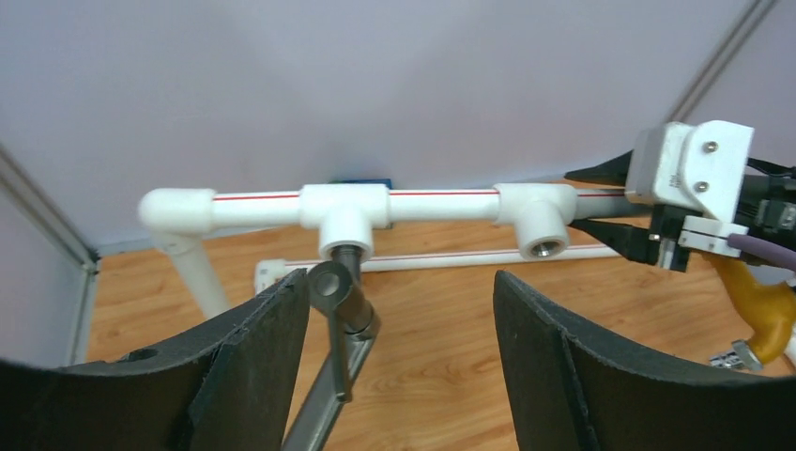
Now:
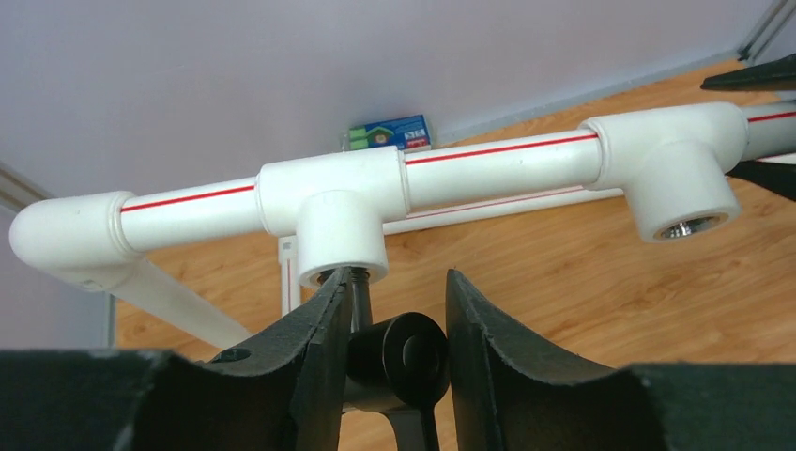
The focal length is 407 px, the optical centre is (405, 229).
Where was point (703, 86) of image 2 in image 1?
[565, 176]
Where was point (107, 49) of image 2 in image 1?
[151, 93]
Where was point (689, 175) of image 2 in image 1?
[543, 218]
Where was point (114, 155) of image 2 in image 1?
[124, 176]
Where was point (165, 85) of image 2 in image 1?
[188, 126]
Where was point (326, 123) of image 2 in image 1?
[310, 175]
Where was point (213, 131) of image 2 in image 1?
[215, 168]
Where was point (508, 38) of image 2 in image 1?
[461, 131]
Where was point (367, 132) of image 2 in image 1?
hidden
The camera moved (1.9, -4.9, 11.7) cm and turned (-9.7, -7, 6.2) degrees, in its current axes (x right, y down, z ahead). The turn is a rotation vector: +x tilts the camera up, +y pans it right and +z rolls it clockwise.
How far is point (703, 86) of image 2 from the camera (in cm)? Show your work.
Match in image 1: (565, 176)
Lens distortion: small
With the camera's turn undone = (565, 176) rotated by (9.7, 7, -6.2) degrees = (623, 76)
Disparity in x = 623 - 703 = -80 px
Pixels from centre = 623 - 405 = 218 px
Depth = (focal length * move right - pixels from centre * move ahead) / disparity = (407 * 1.9 - 218 * 11.7) / (-80) = (773.3 - 2550.6) / (-80) = -1777.3 / (-80) = 22.2 cm
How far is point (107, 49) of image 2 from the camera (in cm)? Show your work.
Match in image 1: (151, 93)
Lens distortion: small
With the camera's turn undone = (151, 93) rotated by (9.7, 7, -6.2) degrees = (185, 50)
Disparity in x = 185 - 107 = 78 px
Pixels from centre = 185 - 405 = -220 px
Depth = (focal length * move right - pixels from centre * move ahead) / disparity = (407 * 1.9 - (-220) * 11.7) / 78 = (773.3 - (-2574)) / 78 = 3347.3 / 78 = 42.9 cm
